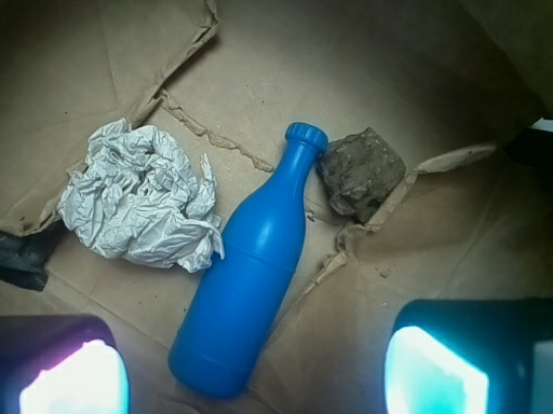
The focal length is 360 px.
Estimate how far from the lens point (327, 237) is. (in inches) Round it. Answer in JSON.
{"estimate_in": 6}

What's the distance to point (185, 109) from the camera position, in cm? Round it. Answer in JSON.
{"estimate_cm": 16}

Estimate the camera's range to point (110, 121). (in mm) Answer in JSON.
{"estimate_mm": 153}

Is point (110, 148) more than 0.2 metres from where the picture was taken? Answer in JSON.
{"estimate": false}

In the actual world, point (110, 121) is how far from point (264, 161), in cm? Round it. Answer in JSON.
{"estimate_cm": 7}

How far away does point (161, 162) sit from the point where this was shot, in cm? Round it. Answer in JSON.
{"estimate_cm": 12}

